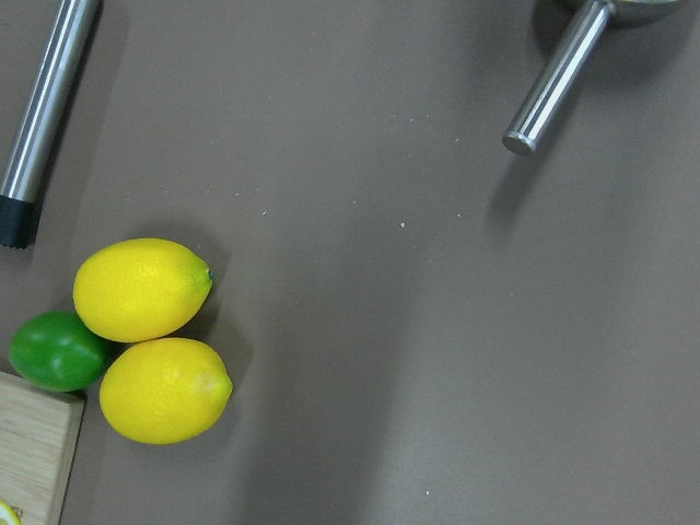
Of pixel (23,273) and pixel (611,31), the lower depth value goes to pixel (611,31).
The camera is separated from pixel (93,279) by 31.2 cm.
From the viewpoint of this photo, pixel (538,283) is 32.2 cm away.
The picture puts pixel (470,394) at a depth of 32.7 cm.
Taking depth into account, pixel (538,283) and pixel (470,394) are 8.3 cm apart.
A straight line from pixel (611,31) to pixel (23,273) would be 45.2 cm long.
